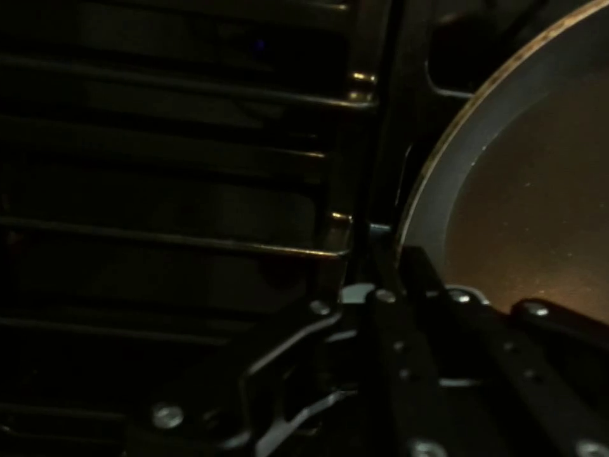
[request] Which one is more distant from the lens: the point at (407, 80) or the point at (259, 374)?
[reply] point at (407, 80)
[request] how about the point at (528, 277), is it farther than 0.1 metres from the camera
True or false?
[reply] true
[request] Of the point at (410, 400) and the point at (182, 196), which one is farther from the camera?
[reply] point at (182, 196)
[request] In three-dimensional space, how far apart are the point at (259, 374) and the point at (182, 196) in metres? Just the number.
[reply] 0.158
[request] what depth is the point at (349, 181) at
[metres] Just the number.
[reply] 0.225
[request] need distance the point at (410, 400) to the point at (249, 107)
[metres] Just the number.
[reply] 0.170
